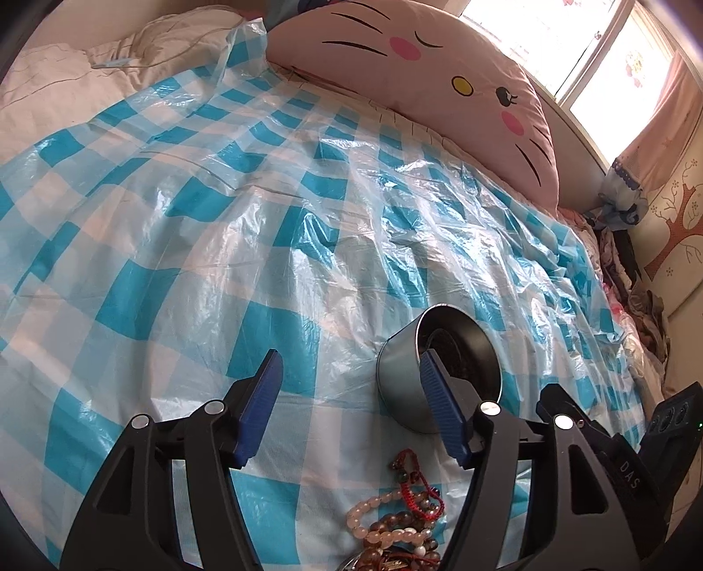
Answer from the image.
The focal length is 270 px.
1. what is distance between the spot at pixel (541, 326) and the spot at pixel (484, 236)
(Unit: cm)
around 16.8 cm
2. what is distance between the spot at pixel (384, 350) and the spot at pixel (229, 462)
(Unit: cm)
around 16.2 cm
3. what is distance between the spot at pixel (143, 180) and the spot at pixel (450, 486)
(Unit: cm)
around 37.0 cm
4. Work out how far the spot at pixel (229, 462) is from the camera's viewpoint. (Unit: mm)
around 62 mm
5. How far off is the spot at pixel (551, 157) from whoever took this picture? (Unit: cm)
around 67.0 cm
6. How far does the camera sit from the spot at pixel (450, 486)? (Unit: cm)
around 15.8 cm
